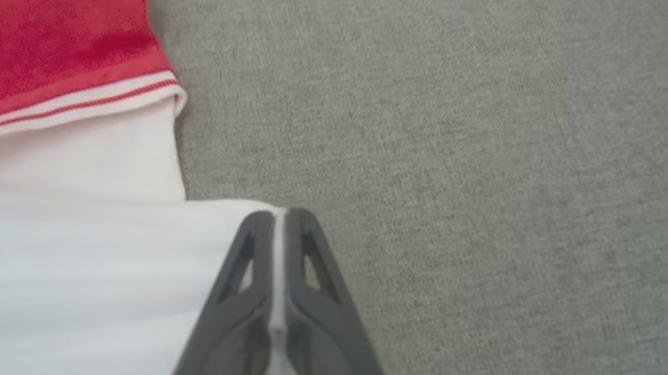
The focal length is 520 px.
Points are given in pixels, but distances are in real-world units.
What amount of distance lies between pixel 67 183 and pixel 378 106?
0.09 meters

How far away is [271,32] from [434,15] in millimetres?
57

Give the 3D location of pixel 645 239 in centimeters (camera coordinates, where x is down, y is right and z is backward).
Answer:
(1.4, 8.4, -14.5)

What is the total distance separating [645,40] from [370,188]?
11.2 cm

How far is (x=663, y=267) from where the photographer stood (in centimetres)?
14.0

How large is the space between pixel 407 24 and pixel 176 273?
113 mm

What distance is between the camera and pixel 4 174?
0.13m

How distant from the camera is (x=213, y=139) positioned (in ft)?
0.50

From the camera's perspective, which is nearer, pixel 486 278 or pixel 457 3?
pixel 486 278

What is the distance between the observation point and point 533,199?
149 mm

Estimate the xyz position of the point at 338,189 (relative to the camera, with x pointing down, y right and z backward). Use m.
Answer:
(0.000, 0.001, -0.147)

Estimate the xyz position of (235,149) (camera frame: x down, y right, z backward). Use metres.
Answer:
(-0.011, -0.029, -0.152)

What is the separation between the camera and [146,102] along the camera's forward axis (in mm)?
146

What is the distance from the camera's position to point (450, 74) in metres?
0.17

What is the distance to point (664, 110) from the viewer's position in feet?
0.54

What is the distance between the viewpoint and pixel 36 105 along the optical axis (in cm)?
13.9

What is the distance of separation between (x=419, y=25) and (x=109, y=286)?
12.7 centimetres

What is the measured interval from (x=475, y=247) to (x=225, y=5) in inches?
4.62

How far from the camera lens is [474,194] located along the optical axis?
149 millimetres
